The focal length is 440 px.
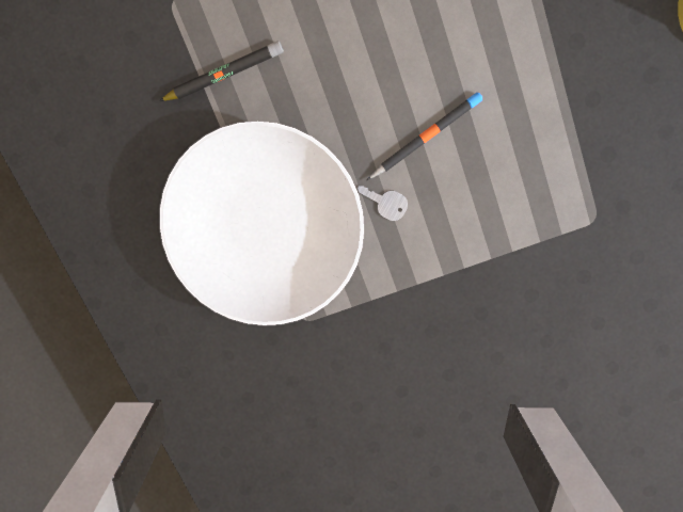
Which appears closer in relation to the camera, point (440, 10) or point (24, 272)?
point (440, 10)

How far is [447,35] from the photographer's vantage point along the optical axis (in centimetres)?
37.3

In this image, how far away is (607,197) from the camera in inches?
15.66

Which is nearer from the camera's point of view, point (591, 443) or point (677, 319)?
point (677, 319)

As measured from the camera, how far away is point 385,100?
38.7cm

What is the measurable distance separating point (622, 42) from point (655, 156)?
0.336 feet

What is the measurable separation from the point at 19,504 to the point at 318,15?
1.844 ft

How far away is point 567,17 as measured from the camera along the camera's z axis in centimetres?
36.7

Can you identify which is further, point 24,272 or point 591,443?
point 24,272

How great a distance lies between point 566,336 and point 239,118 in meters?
0.373

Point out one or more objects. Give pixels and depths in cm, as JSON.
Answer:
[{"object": "pen", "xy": [428, 134], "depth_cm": 38.3}, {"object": "bowl", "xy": [261, 223], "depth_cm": 41.1}, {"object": "key", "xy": [387, 203], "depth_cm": 40.3}]

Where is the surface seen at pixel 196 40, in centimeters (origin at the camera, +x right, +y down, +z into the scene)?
(-12.6, -18.8, 38.2)

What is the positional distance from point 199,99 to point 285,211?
125 mm

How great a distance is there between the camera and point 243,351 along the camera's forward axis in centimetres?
44.5

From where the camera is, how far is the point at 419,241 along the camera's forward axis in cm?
41.3

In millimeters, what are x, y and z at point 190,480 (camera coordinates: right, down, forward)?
(-166, 247, 482)

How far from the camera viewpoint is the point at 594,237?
15.99 inches

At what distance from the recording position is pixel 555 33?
37.0 cm
